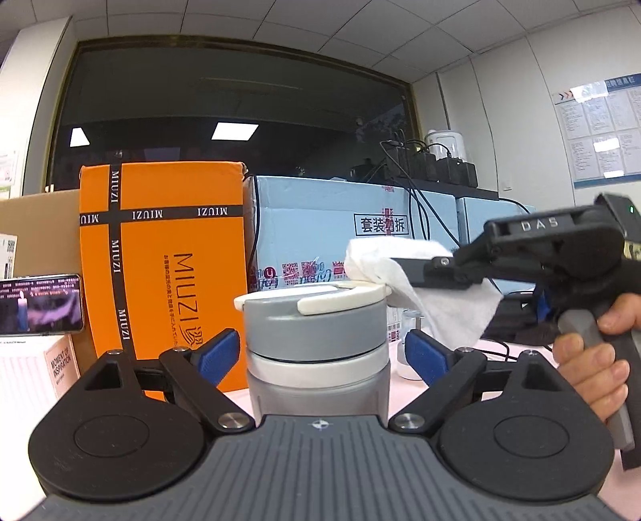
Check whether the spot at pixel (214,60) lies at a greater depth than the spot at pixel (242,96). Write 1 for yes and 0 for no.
0
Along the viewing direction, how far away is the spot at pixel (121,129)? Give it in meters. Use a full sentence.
The camera sees the spot at pixel (121,129) at a depth of 2.34 m.
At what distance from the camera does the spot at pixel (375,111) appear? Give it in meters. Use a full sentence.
Relative to the camera, the spot at pixel (375,111) sits at a depth of 3.34 m.
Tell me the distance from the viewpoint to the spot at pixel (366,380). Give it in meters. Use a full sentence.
The spot at pixel (366,380) lies at roughly 0.13 m from the camera.
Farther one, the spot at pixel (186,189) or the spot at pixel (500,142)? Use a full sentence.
As for the spot at pixel (186,189) and the spot at pixel (500,142), the farther away is the spot at pixel (500,142).
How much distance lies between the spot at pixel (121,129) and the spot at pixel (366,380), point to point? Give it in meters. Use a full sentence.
The 3D distance between the spot at pixel (121,129) and the spot at pixel (366,380) comes to 3.33 m.
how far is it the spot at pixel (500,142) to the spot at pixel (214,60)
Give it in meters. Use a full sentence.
Measured point to point, the spot at pixel (500,142) and the spot at pixel (214,60) are 2.59 m apart.
